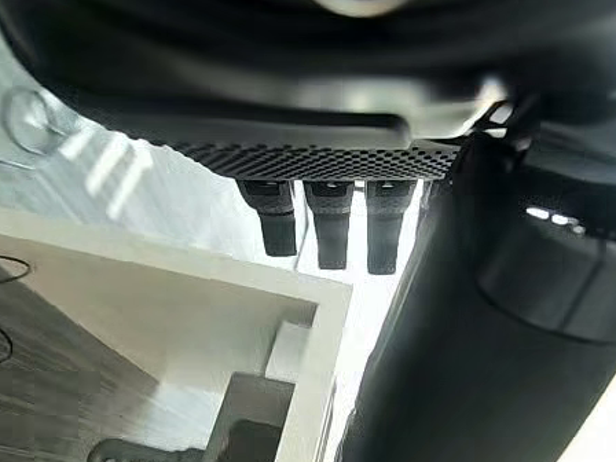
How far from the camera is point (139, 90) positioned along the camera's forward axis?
0.063m

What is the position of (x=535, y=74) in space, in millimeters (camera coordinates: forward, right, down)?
(49, 28, -19)

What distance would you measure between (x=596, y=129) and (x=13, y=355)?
123.9cm

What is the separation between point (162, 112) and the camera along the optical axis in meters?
0.067

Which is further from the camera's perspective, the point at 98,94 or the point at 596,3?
the point at 98,94

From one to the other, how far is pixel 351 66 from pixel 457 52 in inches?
0.52

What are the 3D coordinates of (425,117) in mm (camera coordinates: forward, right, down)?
(60, 17, -16)

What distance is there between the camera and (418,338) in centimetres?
6.1

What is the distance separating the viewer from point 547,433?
2.26 inches

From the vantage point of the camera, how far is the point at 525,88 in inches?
1.99

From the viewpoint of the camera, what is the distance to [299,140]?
2.82 inches

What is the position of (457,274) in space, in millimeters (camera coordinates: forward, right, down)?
(56, 21, 6)

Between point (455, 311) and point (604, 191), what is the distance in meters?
0.025

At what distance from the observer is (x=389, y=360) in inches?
2.63

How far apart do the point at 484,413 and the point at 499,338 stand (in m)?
0.013

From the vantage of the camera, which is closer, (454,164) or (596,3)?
(596,3)

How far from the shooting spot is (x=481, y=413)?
59 mm

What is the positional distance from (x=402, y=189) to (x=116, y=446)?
86.9 centimetres

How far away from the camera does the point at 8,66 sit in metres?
0.918
